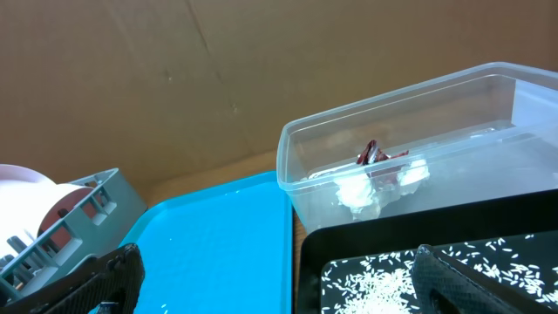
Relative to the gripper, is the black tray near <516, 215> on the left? No.
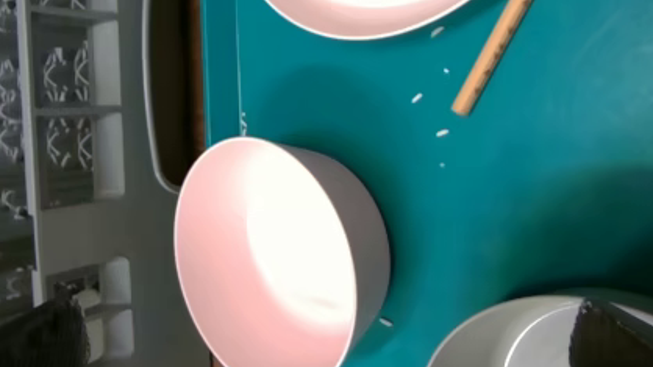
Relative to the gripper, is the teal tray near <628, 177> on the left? No.
